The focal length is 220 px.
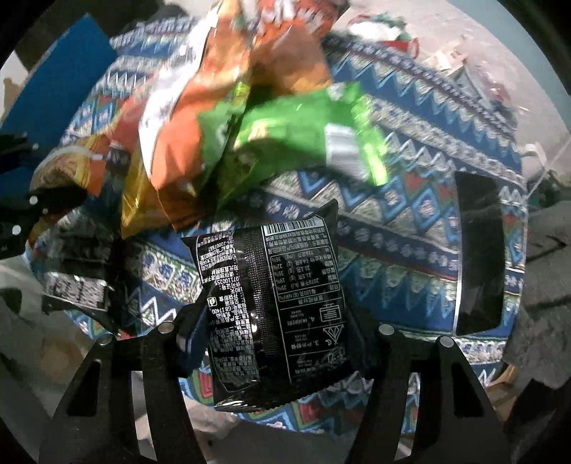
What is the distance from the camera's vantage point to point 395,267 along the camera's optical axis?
0.15 m

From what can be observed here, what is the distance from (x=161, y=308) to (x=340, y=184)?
169 mm

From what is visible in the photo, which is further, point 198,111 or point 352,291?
point 352,291

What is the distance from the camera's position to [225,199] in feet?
0.49

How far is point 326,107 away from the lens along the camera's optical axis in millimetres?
114

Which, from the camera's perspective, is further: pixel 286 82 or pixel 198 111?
pixel 286 82

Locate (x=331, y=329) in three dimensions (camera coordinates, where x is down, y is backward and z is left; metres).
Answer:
(0.044, -0.090, -0.025)

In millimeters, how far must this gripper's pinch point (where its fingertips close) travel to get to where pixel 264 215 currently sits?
58

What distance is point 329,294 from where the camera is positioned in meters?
0.09

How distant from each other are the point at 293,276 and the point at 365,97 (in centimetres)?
18.0

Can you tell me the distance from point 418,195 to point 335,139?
10.3 centimetres

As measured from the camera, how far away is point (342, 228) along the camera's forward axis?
0.16 m

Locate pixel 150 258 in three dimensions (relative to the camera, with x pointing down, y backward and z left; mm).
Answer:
(22, -154, 100)

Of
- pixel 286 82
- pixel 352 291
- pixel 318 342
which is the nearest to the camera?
pixel 318 342

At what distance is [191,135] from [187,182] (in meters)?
0.03

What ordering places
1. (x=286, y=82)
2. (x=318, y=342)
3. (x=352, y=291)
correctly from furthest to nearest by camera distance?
(x=352, y=291), (x=286, y=82), (x=318, y=342)

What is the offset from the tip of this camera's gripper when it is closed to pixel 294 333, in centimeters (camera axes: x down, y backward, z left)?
(0.9, 3.9, -0.7)

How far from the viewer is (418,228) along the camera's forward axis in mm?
155

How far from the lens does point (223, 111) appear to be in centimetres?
11.0

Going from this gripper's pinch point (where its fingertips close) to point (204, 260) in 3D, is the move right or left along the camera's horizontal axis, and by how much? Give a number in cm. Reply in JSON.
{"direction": "left", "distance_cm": 3.6}

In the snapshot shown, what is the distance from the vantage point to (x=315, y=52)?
11.9 cm

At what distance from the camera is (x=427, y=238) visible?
15.2cm

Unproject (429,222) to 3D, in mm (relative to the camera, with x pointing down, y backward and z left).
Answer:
(-7, -154, -129)

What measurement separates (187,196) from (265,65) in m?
0.10

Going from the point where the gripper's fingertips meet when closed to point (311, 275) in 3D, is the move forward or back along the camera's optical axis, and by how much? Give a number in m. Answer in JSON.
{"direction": "back", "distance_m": 0.032}

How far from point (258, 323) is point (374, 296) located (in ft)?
0.33

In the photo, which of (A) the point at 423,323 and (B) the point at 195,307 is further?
(A) the point at 423,323
